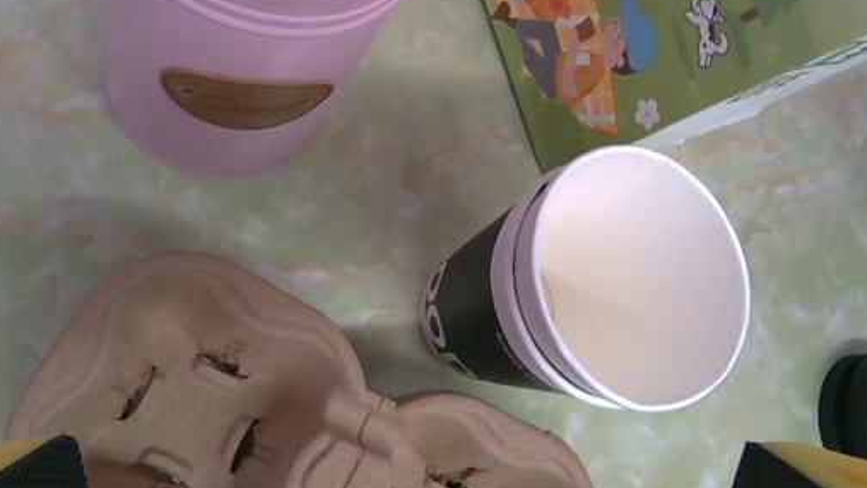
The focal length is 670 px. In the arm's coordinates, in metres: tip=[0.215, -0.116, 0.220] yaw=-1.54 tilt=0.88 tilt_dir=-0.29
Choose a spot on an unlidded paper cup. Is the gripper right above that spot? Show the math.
Unlidded paper cup: pixel (616, 307)
Going straight down, the gripper lands at: (234, 429)
Gap right in the picture ≈ 0.151 m
Gap up in the picture ≈ 0.052 m
Picture right, in the arm's axes = (cos(yaw), sin(yaw)) = (cos(-1.54), sin(-1.54)) = (0.031, -1.000)
Picture up, in the arm's axes = (-sin(yaw), cos(yaw)) = (1.000, 0.031)
Move = gap right × picture right + gap up × picture up = 0.151 × (0.031, -1.000) + 0.052 × (1.000, 0.031) = (0.057, -0.149) m
New position = tip + move = (0.215, -0.116) + (0.057, -0.149) = (0.272, -0.265) m
Length of the move = √(0.057² + (-0.149)²) = 0.160 m
Lined up (within 0.02 m)? 0.160 ≥ 0.02, so no
